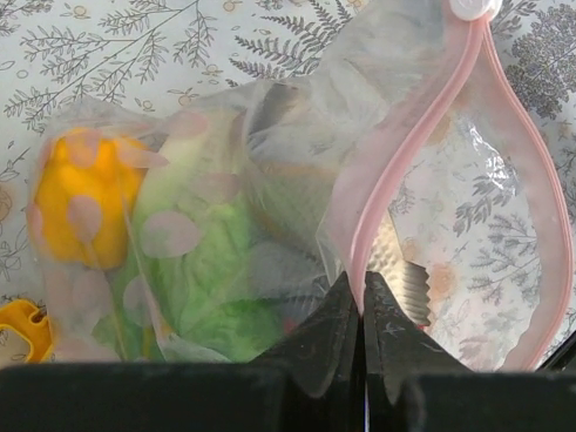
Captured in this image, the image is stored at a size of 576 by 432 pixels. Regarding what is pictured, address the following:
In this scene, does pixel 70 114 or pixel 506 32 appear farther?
pixel 506 32

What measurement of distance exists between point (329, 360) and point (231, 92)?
345 mm

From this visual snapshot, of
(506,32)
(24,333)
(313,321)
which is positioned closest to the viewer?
(313,321)

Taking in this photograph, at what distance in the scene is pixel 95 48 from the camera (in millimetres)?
393

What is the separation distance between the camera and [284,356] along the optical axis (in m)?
0.085

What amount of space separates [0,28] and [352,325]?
0.384m

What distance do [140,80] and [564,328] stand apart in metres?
0.410

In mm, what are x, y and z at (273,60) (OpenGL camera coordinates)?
(-10, 126, -416)

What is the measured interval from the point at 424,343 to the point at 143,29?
14.83 inches

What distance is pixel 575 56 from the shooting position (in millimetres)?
472

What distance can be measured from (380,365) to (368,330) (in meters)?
0.019

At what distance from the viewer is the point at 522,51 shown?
0.461 metres

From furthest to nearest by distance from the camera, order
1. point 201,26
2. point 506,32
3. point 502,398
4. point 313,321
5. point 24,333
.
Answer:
point 506,32 > point 201,26 > point 24,333 > point 313,321 > point 502,398

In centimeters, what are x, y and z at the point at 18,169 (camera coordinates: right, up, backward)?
(-17.9, 3.1, -37.1)

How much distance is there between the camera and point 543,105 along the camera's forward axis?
1.496ft

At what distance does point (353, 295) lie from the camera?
0.120 m

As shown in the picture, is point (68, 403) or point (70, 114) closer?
point (68, 403)

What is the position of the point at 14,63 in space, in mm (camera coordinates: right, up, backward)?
(-187, 105, -382)

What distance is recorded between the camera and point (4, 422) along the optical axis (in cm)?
3.5

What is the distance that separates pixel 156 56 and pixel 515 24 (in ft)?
1.091

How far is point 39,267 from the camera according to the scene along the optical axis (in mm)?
360

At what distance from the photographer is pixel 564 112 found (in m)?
0.459

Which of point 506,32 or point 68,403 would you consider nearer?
point 68,403
